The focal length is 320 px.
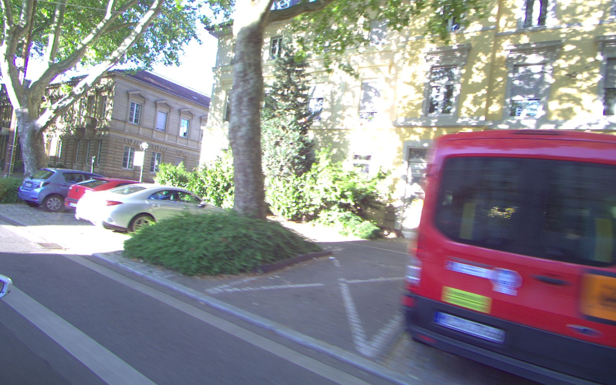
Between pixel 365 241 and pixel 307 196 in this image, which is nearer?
pixel 365 241

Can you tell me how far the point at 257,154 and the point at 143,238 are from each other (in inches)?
119

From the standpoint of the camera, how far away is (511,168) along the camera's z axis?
290 centimetres

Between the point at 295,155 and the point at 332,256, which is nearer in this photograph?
the point at 332,256

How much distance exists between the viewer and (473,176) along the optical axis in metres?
3.04

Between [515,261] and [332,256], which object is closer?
[515,261]

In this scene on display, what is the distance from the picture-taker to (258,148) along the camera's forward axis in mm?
7509

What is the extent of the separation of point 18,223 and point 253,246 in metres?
7.01

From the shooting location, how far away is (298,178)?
15.5 metres

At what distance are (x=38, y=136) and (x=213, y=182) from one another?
7.29 m

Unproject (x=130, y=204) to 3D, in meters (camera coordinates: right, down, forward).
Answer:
(-4.56, 0.09, 8.07)

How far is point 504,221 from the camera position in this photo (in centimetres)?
288

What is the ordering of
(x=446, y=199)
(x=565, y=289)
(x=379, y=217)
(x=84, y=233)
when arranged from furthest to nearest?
(x=379, y=217), (x=84, y=233), (x=446, y=199), (x=565, y=289)

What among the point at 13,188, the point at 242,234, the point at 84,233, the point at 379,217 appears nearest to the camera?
the point at 242,234

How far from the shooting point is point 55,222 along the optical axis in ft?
30.1

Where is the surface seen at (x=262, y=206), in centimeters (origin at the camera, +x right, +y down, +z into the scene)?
(-112, 12, 760)

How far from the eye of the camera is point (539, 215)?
9.11 feet

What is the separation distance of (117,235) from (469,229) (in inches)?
342

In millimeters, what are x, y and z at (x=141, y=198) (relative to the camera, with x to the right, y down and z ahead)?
(-4451, -81, 8416)

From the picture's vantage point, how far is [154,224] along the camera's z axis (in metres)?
7.17

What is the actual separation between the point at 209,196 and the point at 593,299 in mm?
16771

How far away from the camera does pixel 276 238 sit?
708 cm

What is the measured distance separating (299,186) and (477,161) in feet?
40.6
